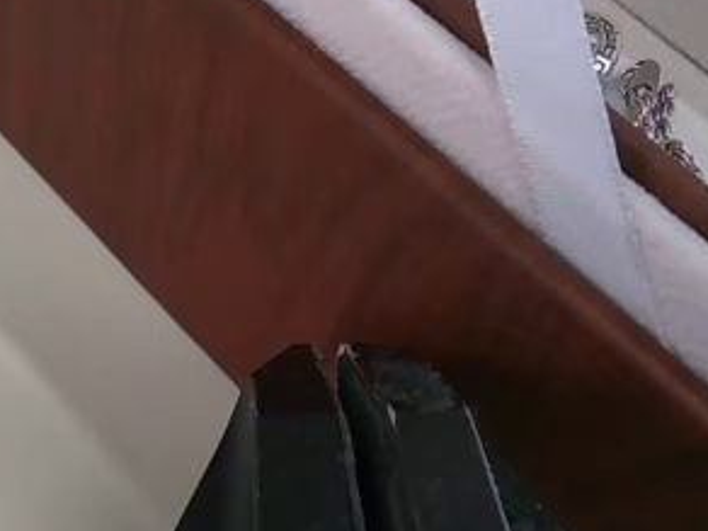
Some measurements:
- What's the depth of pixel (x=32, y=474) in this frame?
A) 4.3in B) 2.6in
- A
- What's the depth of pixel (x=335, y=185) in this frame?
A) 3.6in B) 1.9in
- A
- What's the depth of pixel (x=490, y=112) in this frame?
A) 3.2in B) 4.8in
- A
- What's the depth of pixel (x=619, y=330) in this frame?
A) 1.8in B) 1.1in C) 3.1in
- C
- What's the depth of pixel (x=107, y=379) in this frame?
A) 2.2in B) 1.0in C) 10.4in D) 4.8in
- D
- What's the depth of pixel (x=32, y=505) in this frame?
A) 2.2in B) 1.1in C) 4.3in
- C
